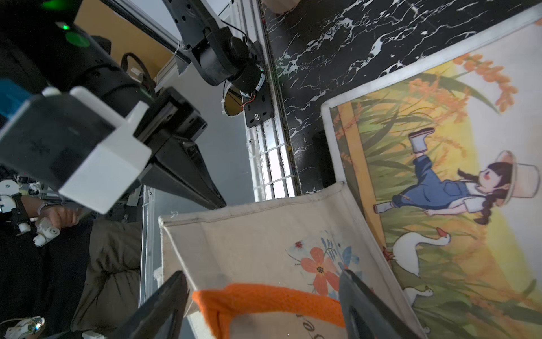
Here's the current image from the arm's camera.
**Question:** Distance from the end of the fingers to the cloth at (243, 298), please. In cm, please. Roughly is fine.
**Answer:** ~4 cm

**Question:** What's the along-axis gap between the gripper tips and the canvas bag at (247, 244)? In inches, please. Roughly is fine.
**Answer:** ~2 in

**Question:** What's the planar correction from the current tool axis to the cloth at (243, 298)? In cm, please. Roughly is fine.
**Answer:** left: 1 cm, down: 3 cm

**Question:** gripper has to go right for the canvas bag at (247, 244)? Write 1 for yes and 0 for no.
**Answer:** 0

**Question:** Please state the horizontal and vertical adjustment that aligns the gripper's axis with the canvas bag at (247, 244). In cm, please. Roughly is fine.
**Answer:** left: 1 cm, down: 3 cm

